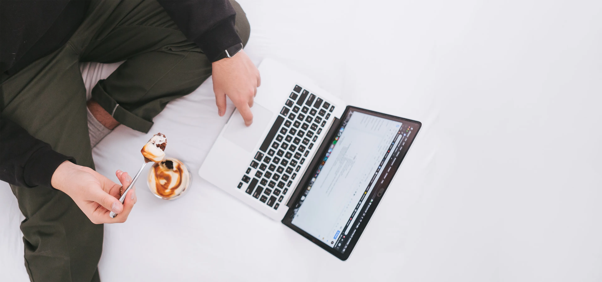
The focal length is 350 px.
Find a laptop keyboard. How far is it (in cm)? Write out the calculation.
Position in the image: (286, 148)
Endpoints: (257, 199), (316, 96)
Apparent span = √((316 - 257)² + (199 - 96)²) = 119 px
Physical span ≈ 27.3 cm
Distance = focal length · physical span / apparent span = 350 · 27.3 / 119 = 80.3 cm
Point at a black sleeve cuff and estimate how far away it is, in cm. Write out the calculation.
Position in the image: (43, 166)
Endpoints: (25, 181), (61, 153)
Apparent span = √((61 - 25)² + (181 - 153)²) = 46 px
Physical span ≈ 8.0 cm
Distance = focal length · physical span / apparent span = 350 · 8.0 / 46 = 60.9 cm
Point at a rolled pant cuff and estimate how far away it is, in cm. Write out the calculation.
Position in the image: (119, 110)
Endpoints: (92, 89), (147, 131)
Apparent span = √((147 - 92)² + (131 - 89)²) = 69 px
Physical span ≈ 15.9 cm
Distance = focal length · physical span / apparent span = 350 · 15.9 / 69 = 80.7 cm
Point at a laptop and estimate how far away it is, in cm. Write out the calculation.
Position in the image: (309, 159)
Endpoints: (220, 132), (388, 183)
Apparent span = √((388 - 220)² + (183 - 132)²) = 176 px
Physical span ≈ 40.0 cm
Distance = focal length · physical span / apparent span = 350 · 40.0 / 176 = 79.5 cm
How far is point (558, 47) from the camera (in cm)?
79.6
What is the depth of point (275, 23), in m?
0.935
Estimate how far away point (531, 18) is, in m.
0.837
